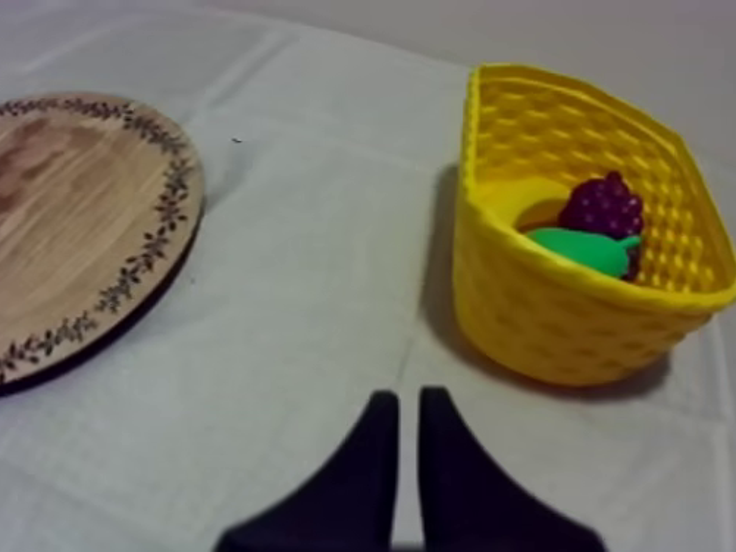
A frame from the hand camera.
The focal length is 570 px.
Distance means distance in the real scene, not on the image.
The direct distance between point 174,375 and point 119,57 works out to 375 mm.
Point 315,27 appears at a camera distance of 604 mm.
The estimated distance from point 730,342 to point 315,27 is 532 mm.
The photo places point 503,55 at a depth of 582 mm.
